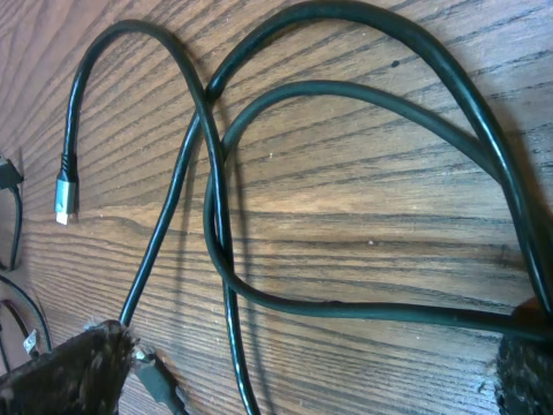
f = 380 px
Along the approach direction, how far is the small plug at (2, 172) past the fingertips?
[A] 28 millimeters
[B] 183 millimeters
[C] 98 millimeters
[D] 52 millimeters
[B]
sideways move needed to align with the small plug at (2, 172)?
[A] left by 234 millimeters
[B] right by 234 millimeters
[A]
